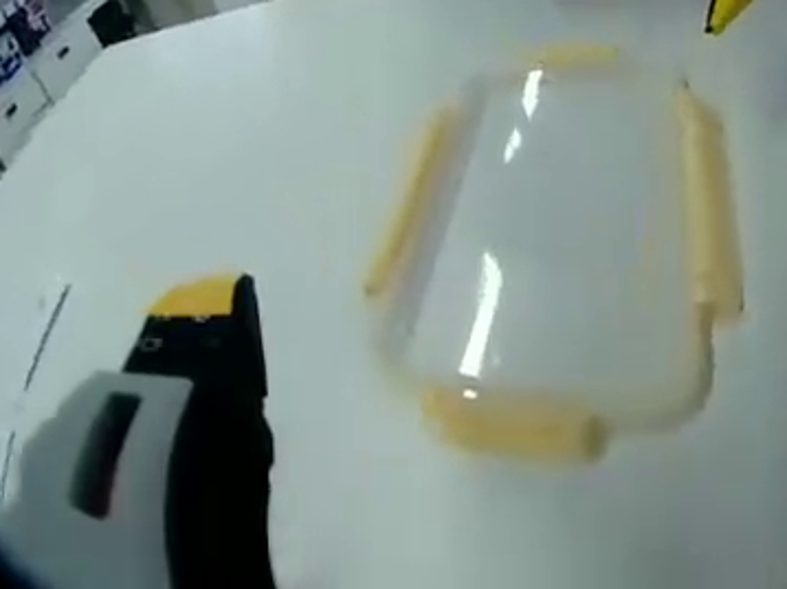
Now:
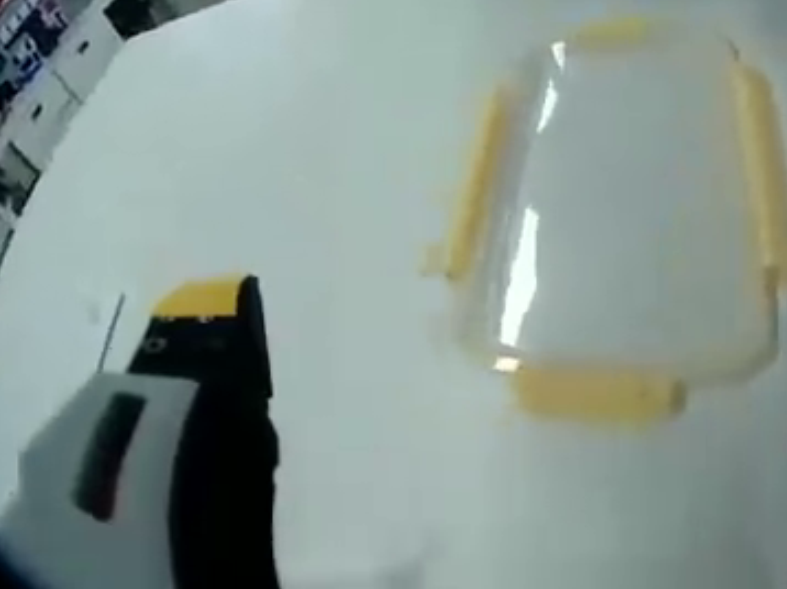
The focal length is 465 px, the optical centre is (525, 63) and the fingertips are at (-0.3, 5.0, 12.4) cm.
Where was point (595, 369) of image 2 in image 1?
[520, 404]
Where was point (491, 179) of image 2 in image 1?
[424, 201]
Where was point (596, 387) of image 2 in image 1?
[518, 422]
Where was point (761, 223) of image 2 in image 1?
[700, 257]
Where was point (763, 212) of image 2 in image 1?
[703, 246]
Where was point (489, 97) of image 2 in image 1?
[429, 121]
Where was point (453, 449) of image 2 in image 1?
[374, 474]
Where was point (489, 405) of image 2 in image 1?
[415, 434]
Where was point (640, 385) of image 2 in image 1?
[563, 425]
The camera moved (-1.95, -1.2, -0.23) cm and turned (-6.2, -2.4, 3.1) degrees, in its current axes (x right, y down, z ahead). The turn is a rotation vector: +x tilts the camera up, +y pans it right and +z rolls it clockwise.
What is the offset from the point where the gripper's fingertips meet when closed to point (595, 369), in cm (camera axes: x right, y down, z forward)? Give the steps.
Same point in image 1: (520, 404)
Lens distortion: too large to triangulate
Depth ≈ 15.7 cm
Right of the camera ≈ 2.8 cm
Down from the camera ≈ 12.4 cm
Offset = (right, down, depth) - fingertips = (2.8, 12.4, 15.7) - (-0.3, 5.0, 12.4) = (3.1, 7.4, 3.3) cm
Is that point where the fingertips would close? no
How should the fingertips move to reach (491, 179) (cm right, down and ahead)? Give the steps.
Same point in image 1: (424, 201)
Lens distortion: too large to triangulate
Depth ≈ 23.5 cm
Right of the camera ≈ -1.8 cm
Down from the camera ≈ 6.0 cm
Offset = (right, down, depth) - fingertips = (-1.8, 6.0, 23.5) - (-0.3, 5.0, 12.4) = (-1.5, 1.0, 11.1) cm
Is that point where the fingertips would close? no
